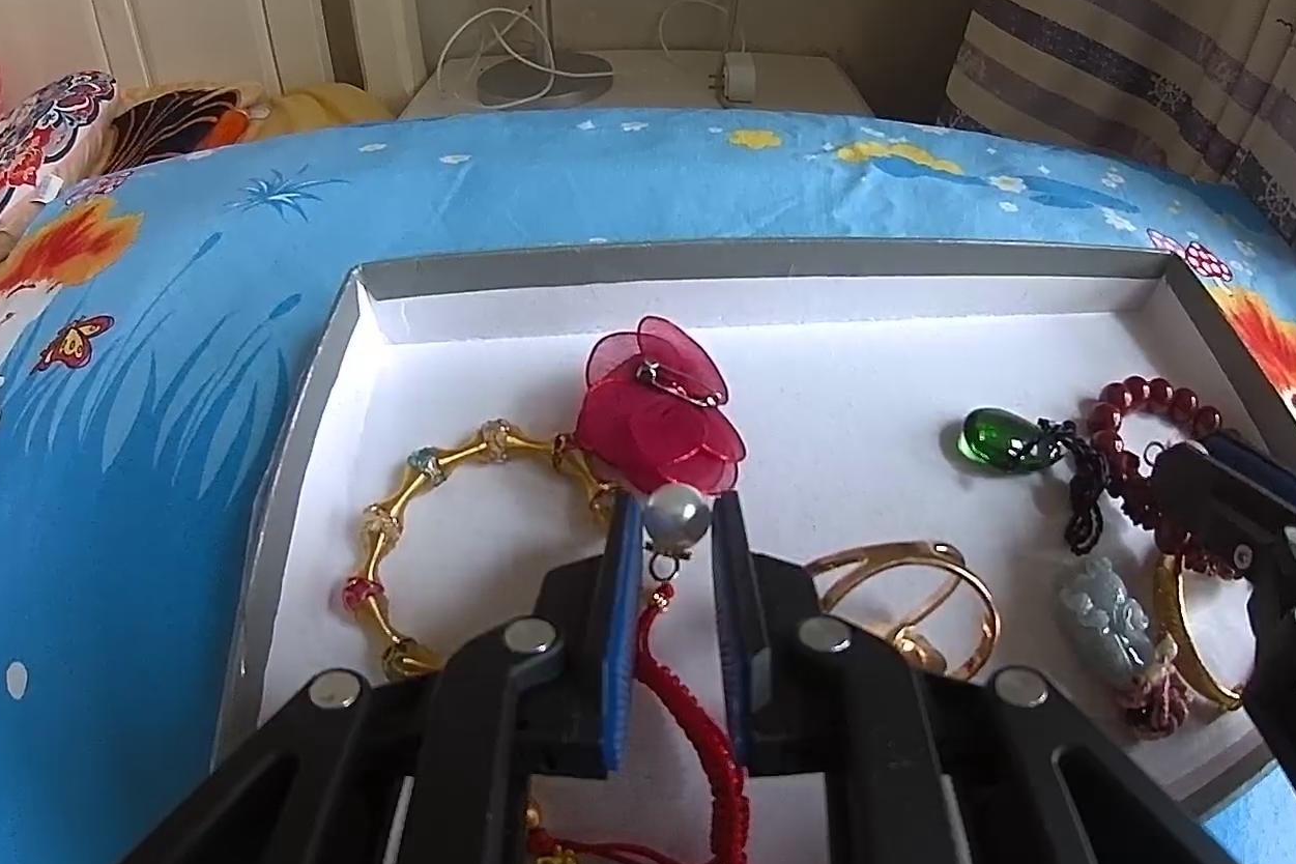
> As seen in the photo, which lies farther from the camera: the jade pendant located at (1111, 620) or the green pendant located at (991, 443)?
That's the green pendant.
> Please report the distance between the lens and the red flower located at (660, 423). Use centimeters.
The depth is 13.9 cm.
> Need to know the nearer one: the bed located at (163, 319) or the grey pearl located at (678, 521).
The grey pearl is closest.
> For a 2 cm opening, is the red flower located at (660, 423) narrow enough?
no
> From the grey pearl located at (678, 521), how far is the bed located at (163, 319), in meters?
It comes to 0.208 m.
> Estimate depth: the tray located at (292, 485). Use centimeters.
It's roughly 12.0 cm from the lens.
